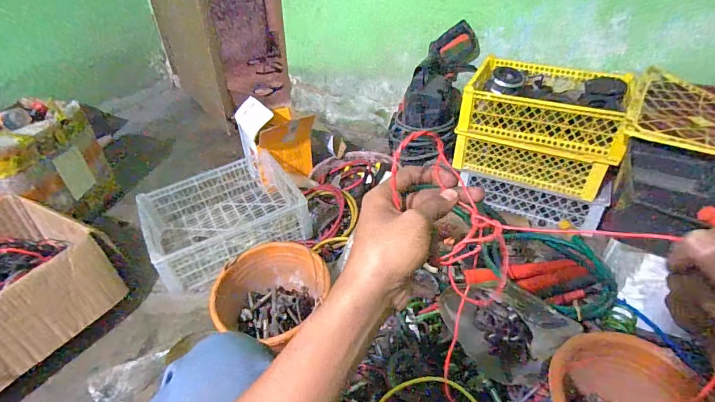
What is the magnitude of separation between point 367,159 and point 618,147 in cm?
76.7

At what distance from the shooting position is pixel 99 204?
4.126 ft

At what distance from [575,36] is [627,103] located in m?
0.329

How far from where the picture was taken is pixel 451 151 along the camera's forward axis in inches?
47.98

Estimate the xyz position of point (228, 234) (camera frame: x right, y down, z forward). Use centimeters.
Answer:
(-35.9, 9.2, 107.3)

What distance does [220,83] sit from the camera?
1774 mm

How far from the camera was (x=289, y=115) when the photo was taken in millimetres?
1352

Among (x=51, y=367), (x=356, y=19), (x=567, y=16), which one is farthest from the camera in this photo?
(x=356, y=19)

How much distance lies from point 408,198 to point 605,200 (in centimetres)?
92.3

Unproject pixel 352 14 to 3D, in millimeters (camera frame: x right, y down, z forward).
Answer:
(-20, -705, 1460)

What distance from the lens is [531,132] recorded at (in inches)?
41.06

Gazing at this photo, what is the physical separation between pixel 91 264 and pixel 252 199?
468 millimetres

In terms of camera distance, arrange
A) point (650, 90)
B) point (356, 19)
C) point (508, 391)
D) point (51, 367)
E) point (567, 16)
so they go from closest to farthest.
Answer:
point (508, 391)
point (51, 367)
point (650, 90)
point (567, 16)
point (356, 19)

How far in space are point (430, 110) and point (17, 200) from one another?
3.828 ft

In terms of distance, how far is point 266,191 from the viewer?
1261 mm

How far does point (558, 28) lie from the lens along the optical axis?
1.151 m

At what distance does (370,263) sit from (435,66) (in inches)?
43.57

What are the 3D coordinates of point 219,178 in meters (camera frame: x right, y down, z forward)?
(-0.433, -0.072, 1.214)

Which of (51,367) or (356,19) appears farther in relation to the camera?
(356,19)

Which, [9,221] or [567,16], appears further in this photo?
[567,16]

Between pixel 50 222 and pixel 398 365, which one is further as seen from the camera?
pixel 50 222

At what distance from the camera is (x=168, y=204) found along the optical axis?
1.145 metres

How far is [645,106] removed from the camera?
0.905m
